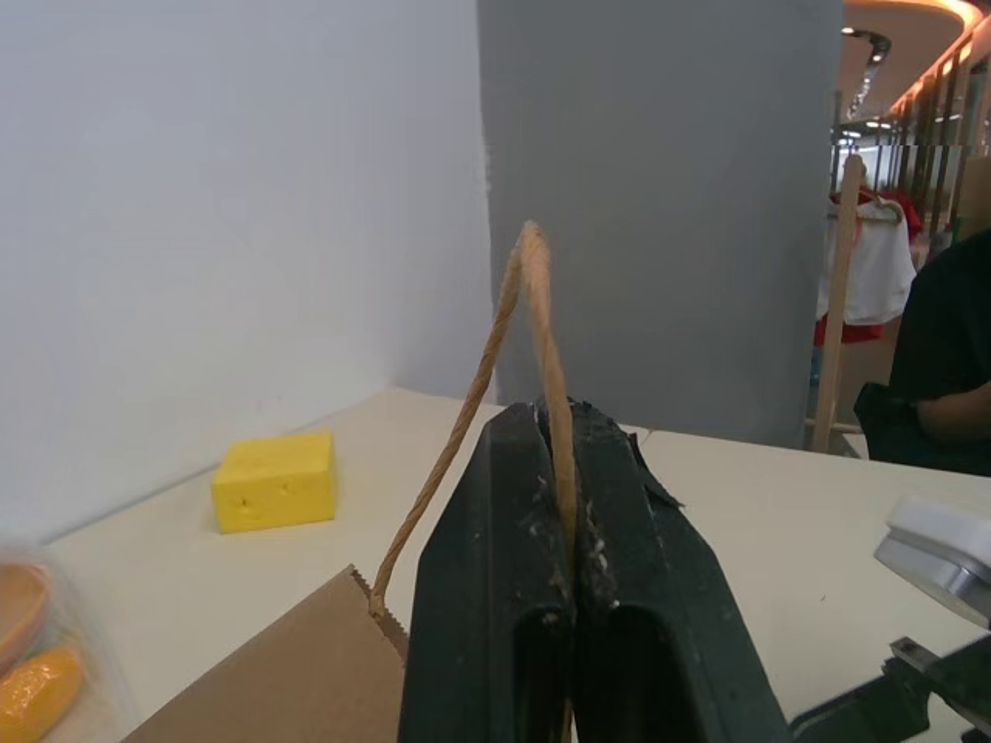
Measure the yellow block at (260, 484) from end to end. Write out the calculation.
Physical size: about 9.9 cm
Edges: (213, 490), (333, 475)
Size in the image = sqrt((333 - 213)^2 + (490 - 475)^2) = 121 px
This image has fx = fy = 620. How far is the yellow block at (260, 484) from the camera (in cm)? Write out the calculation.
Depth = focal length * physical size / size in the image = 620 * 9.9 / 121 = 50.7 cm
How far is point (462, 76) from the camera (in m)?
0.89
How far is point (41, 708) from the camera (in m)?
0.32
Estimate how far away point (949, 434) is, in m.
0.94
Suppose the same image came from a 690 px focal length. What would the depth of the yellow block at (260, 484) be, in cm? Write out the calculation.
Depth = focal length * physical size / size in the image = 690 * 9.9 / 121 = 56.5 cm
